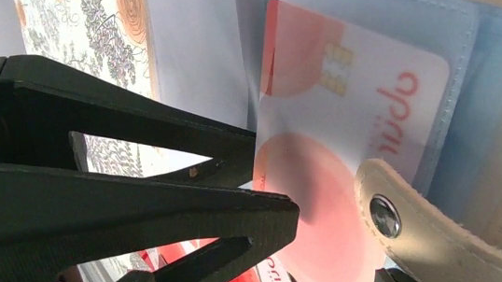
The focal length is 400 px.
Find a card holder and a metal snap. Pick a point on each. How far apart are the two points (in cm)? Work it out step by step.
Card holder: pixel (481, 251), depth ≈ 7.2 cm
Metal snap: pixel (383, 212), depth ≈ 8.8 cm
Difference in the image plane ≈ 1.3 cm
Depth difference = 8.8 - 7.2 = 1.6 cm
Straight-line distance = √(difference in the image plane² + depth difference²) = √(1.3² + 1.6²) = 2.1 cm
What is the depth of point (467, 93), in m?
0.078
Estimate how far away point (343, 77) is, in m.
0.097
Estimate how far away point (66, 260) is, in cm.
7.8
